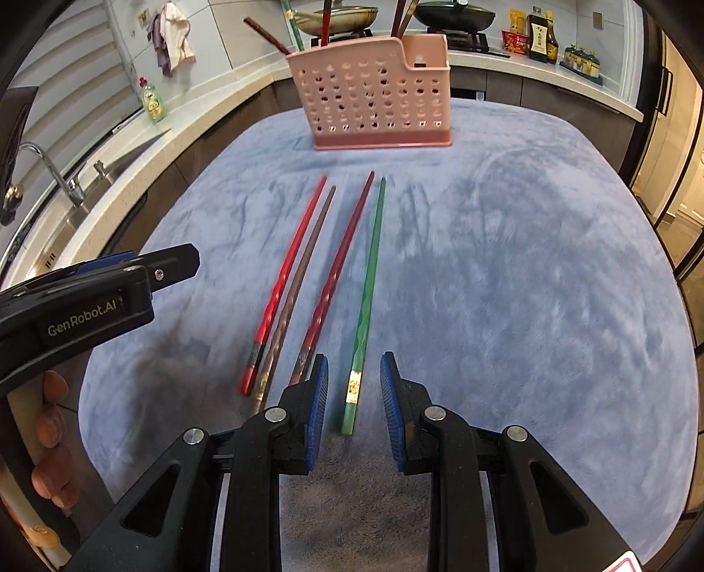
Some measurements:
Is pixel (173,388) more in the foreground than pixel (375,159)? Reply YES or NO.
YES
Distance of pixel (500,240) from the lens? Give it in centimeters.
about 20.0 cm
Distance from camera to pixel (303,166) minus distance to pixel (560,205): what is it? Give it in centimeters.
about 10.7 cm
